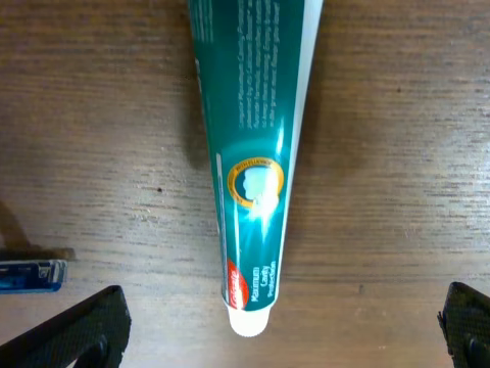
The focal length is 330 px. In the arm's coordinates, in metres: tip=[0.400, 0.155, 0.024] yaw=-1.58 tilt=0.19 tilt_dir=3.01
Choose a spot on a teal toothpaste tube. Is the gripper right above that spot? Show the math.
Teal toothpaste tube: pixel (254, 35)
Where the gripper would land: (286, 258)
Gap right in the picture ~ -0.007 m
Gap up in the picture ~ 0.068 m
Picture right, in the arm's axes = (cos(yaw), sin(yaw)) = (cos(-1.58), sin(-1.58)) = (-0.009, -1.000)
Picture up, in the arm's axes = (-sin(yaw), cos(yaw)) = (1.000, -0.009)
Move = gap right * picture right + gap up * picture up = -0.007 * (-0.009, -1.000) + 0.068 * (1.000, -0.009) = (0.068, 0.006) m
Target = tip + move = (0.400, 0.155) + (0.068, 0.006) = (0.468, 0.161) m
Distance to move = sqrt(0.068**2 + 0.006**2) = 0.068 m
Lined up (within 0.02 m)? 0.068 >= 0.02, so no
